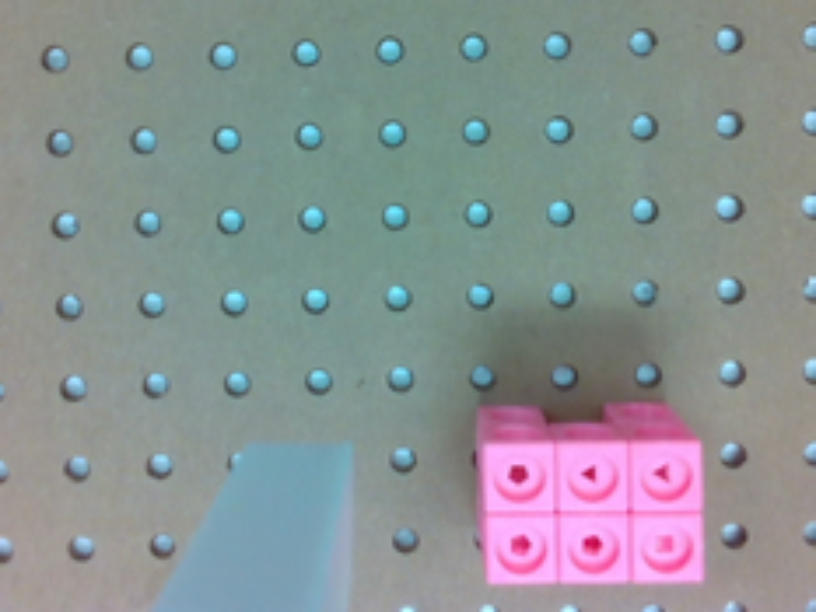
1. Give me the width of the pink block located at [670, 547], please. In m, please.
For the pink block located at [670, 547], the width is 0.018 m.
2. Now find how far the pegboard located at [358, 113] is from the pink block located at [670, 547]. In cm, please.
The pegboard located at [358, 113] lies at a distance from the pink block located at [670, 547] of about 15.2 cm.
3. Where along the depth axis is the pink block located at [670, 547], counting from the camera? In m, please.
In camera coordinates, the pink block located at [670, 547] has a depth of 0.295 m.
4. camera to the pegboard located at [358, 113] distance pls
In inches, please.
Seen from the camera, the pegboard located at [358, 113] lies at a depth of 12.8 in.
